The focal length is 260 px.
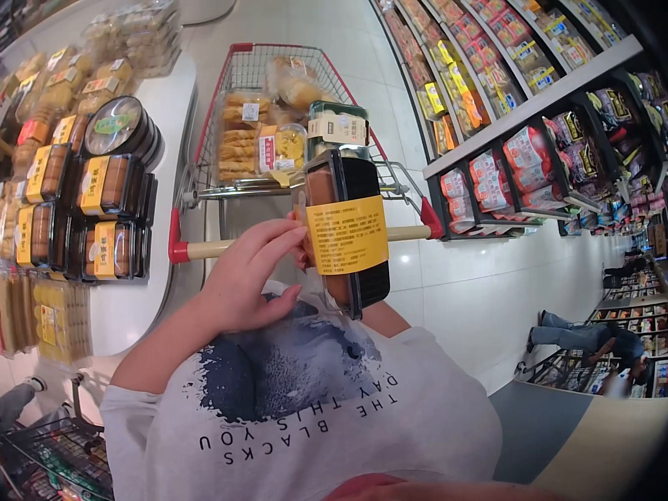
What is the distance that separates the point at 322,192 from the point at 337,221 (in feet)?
0.103

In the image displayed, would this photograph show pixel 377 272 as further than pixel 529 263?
No

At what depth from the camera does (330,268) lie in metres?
0.227

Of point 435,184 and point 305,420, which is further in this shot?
point 435,184

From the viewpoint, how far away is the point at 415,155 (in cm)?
175.5

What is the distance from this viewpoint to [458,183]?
151.7cm

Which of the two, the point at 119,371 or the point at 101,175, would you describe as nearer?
the point at 119,371

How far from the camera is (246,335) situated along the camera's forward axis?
0.254 meters

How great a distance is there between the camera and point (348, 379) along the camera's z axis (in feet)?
0.722

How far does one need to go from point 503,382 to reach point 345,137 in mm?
2362

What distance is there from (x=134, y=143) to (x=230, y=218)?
878mm

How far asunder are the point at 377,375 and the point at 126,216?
0.585m

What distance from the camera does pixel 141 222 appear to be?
0.509m

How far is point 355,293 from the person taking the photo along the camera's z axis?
0.231 metres

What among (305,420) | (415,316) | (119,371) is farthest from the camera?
(415,316)

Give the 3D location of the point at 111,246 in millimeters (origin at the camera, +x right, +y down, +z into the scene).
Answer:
(-489, -8, 408)

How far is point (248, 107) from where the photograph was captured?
0.535 meters

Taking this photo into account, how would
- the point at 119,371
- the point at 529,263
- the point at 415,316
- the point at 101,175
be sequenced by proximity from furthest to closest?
1. the point at 529,263
2. the point at 415,316
3. the point at 101,175
4. the point at 119,371

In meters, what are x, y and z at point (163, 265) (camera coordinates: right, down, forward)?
(-0.444, 0.041, 0.566)

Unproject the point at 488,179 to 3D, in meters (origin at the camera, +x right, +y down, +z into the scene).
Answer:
(0.905, -0.405, 1.250)

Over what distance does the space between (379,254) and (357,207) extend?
48 mm

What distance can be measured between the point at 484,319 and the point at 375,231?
1.975 m

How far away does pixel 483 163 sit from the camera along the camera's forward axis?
1.276 metres
